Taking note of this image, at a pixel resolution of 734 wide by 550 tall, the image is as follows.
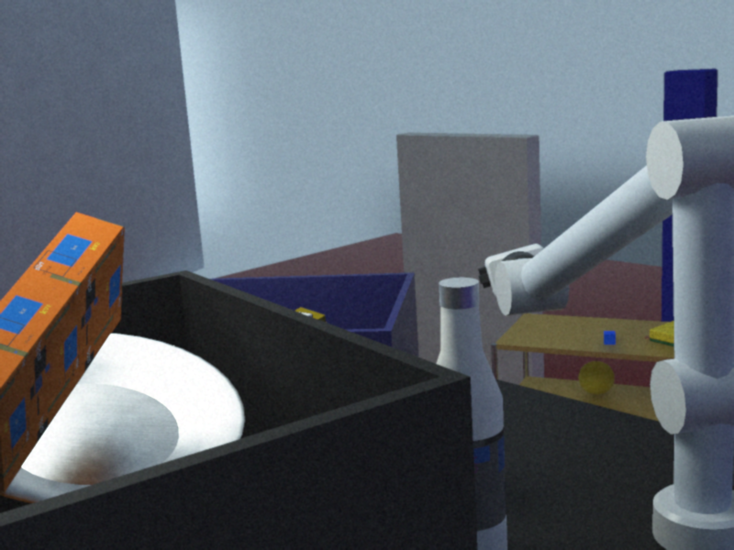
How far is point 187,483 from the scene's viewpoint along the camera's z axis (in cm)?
42.8

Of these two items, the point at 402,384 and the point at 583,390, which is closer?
the point at 402,384

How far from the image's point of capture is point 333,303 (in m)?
1.225

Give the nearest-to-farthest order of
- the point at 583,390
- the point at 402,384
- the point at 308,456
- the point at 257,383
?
the point at 308,456 → the point at 402,384 → the point at 257,383 → the point at 583,390

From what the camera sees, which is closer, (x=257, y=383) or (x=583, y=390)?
(x=257, y=383)

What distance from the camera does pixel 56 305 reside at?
1.865 ft

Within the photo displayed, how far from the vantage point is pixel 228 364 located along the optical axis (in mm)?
772

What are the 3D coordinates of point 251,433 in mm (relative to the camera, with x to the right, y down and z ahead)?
(-96, 131, 758)

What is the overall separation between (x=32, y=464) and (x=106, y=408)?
8.2cm

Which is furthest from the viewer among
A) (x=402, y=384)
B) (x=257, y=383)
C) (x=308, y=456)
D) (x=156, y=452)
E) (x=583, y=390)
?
(x=583, y=390)

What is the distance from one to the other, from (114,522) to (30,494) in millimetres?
193

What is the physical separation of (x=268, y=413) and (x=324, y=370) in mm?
110

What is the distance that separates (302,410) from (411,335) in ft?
1.598

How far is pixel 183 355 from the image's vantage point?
0.744 metres

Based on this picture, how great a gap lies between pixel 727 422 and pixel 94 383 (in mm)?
491

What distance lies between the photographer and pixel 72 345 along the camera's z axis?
60.6 cm

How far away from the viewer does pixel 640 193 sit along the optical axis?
2.385 feet

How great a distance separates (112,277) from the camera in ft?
2.121

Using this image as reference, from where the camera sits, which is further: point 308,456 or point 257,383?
point 257,383

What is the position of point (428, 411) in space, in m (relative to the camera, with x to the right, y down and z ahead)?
(0.034, 0.075, 0.506)

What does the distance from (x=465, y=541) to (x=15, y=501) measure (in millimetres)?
430

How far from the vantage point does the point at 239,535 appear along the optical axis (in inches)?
17.66

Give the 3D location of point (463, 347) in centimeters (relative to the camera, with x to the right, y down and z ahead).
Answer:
(7.3, 5.5, 68.4)
